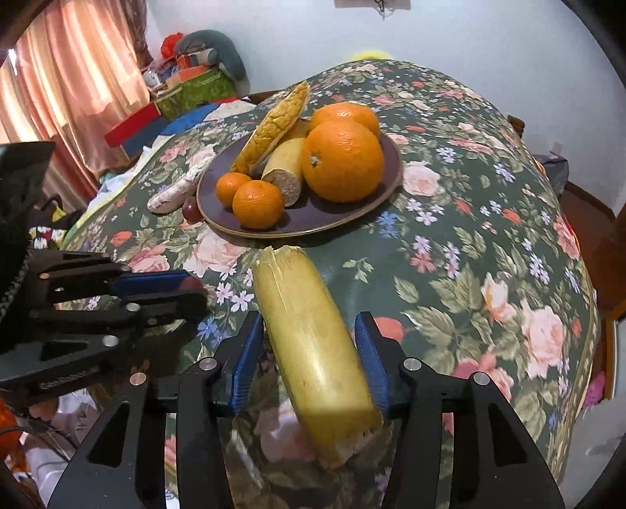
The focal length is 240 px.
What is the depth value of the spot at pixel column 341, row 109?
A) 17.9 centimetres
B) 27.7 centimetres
A
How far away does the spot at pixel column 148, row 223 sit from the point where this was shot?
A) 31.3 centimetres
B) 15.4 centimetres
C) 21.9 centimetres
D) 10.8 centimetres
C
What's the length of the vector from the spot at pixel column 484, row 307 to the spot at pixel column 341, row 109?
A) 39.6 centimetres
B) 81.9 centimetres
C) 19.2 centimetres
C
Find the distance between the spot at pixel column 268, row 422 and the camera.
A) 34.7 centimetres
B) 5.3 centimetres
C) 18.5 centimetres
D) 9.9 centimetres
D
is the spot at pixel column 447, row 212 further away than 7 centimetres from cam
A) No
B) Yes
B
